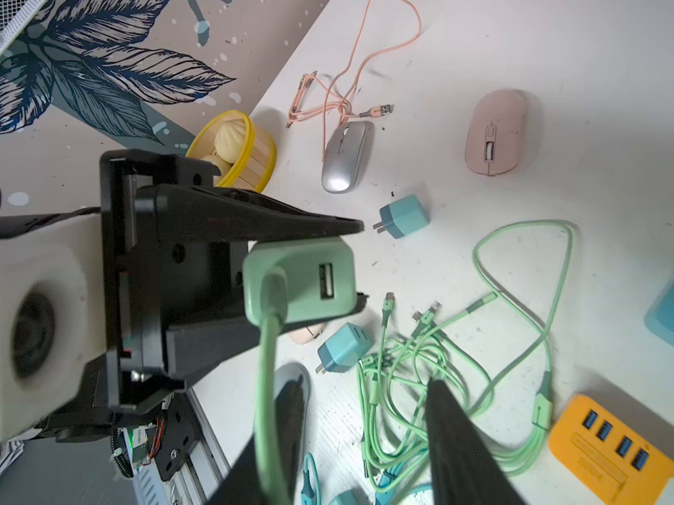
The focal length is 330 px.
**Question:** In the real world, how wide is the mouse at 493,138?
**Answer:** roughly 56 mm

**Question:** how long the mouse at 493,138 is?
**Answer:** roughly 98 mm

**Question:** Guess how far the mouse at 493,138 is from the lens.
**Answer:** roughly 359 mm

